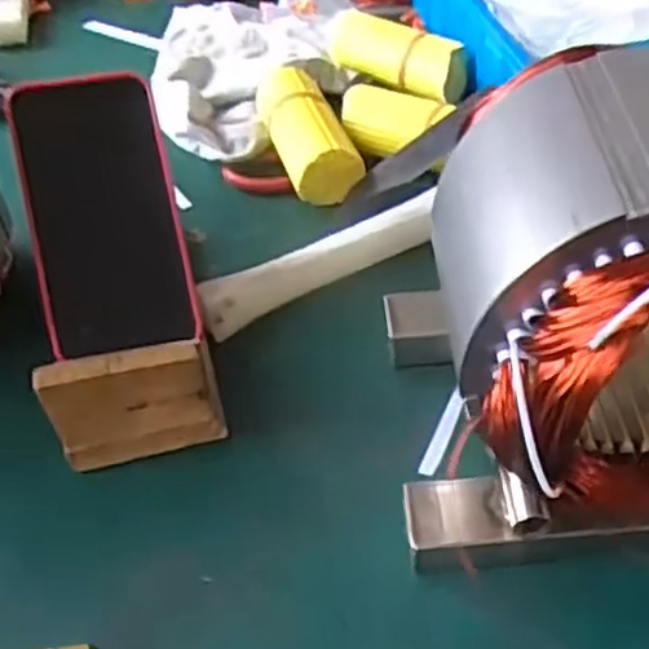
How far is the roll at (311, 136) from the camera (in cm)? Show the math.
Edge pixels: (267, 73), (343, 200)
Actual size ~ 10.8 cm
Apparent size = sqrt((343 - 267)**2 + (200 - 73)**2) = 148 px
Focal length ~ 840 px
Depth = focal length * actual size / apparent size = 840 * 10.8 / 148 = 61.3 cm
